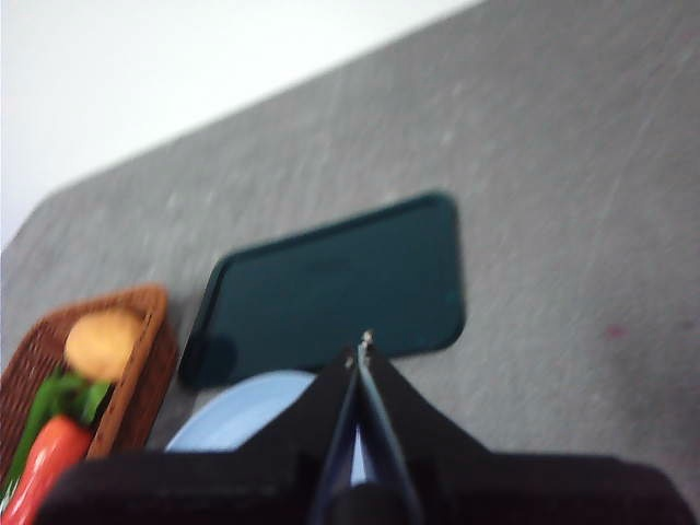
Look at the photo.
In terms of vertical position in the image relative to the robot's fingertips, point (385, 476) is further down.
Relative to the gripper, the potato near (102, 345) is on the left.
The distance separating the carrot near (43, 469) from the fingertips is 38.9 centimetres.
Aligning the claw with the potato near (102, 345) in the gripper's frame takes 22.1 centimetres to the left and 15.0 centimetres down.
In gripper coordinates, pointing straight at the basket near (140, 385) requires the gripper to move down.
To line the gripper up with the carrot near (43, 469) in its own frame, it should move 24.9 centimetres to the left and 22.2 centimetres down.
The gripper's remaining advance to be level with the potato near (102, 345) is 26.7 centimetres.
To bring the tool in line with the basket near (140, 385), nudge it left.
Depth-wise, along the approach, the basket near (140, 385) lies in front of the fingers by 24.0 centimetres.
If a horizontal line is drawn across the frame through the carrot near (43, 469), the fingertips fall above it.
